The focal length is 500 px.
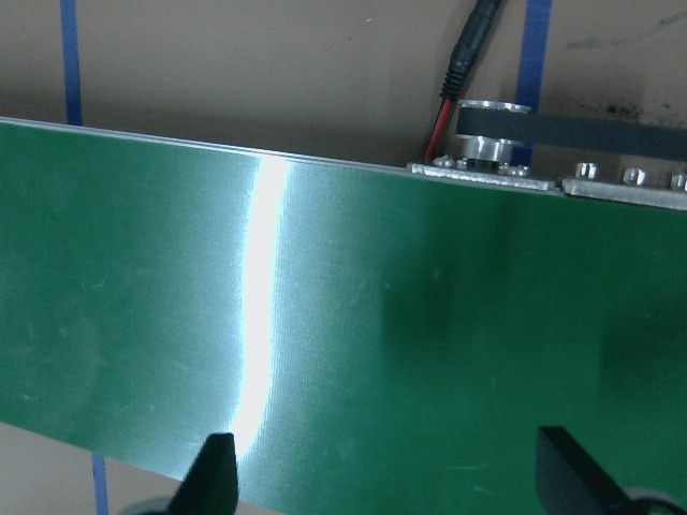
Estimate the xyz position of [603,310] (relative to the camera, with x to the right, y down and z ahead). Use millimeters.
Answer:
(84, 19, 163)

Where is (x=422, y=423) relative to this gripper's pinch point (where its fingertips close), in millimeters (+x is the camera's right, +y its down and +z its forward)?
(17, 4, 29)

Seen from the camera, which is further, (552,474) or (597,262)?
(597,262)

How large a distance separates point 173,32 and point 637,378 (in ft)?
0.849

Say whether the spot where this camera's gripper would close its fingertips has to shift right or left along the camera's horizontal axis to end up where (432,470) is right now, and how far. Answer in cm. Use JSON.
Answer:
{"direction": "right", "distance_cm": 2.1}

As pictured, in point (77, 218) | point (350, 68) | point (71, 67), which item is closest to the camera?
point (77, 218)

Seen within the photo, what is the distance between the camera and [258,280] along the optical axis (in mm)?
197

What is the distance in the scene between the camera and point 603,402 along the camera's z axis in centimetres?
16.9

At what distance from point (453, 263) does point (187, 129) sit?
16.7 centimetres

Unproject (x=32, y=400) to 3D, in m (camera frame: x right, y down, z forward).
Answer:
(-0.154, 0.071, 0.240)

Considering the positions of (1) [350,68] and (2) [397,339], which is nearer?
(2) [397,339]

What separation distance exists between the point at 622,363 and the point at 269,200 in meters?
0.136

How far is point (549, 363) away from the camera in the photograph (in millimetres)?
172

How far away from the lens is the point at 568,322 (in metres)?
0.167

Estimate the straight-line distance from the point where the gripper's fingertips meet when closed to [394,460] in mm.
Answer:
41

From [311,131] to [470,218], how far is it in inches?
4.31

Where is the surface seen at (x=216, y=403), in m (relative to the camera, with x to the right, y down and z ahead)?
(-0.057, 0.064, 0.212)

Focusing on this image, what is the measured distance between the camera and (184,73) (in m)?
0.258

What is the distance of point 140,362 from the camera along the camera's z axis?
21.9 centimetres

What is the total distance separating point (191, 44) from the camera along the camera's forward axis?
0.832 ft

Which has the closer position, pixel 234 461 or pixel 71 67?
pixel 234 461

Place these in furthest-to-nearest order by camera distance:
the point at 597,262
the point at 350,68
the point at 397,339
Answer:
the point at 350,68 → the point at 397,339 → the point at 597,262

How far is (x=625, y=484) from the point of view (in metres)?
0.172

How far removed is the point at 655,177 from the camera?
16.3 cm

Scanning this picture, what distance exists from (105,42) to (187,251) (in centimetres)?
14.5

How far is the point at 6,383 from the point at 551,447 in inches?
9.80

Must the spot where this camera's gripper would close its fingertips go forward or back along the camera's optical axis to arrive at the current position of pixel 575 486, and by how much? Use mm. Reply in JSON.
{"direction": "back", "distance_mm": 39}
